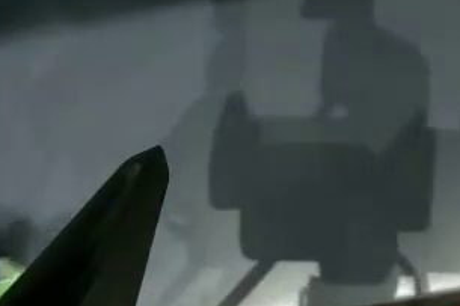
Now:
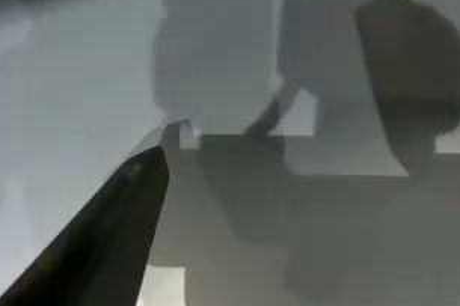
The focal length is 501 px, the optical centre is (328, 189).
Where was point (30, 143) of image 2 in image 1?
[292, 86]
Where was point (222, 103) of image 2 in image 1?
[439, 74]
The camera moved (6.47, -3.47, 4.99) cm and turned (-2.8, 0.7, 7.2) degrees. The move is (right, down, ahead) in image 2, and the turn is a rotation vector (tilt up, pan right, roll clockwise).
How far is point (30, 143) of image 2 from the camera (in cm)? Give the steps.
Same point in image 1: (292, 86)
Lens distortion: small
Corrected for the turn = (292, 86) rotated by (2.8, -0.7, -7.2) degrees = (271, 66)
Shift in x = 271 - 30 = 241 px
Pixels from centre = 271 - 328 = -57 px
Depth = (focal length * move right - pixels from centre * move ahead) / shift = (501 * 6.47 - (-57) * 4.99) / 241 = (3241.47 - (-284.43)) / 241 = 3525.9 / 241 = 14.6 cm
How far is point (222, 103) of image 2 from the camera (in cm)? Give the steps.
Same point in image 1: (439, 74)
Lens distortion: small
Corrected for the turn = (439, 74) rotated by (2.8, -0.7, -7.2) degrees = (417, 35)
Shift in x = 417 - 222 = 195 px
Pixels from centre = 417 - 328 = 89 px
Depth = (focal length * move right - pixels from centre * move ahead) / shift = (501 * 6.47 - 89 * 4.99) / 195 = (3241.47 - 444.11) / 195 = 2797.36 / 195 = 14.3 cm
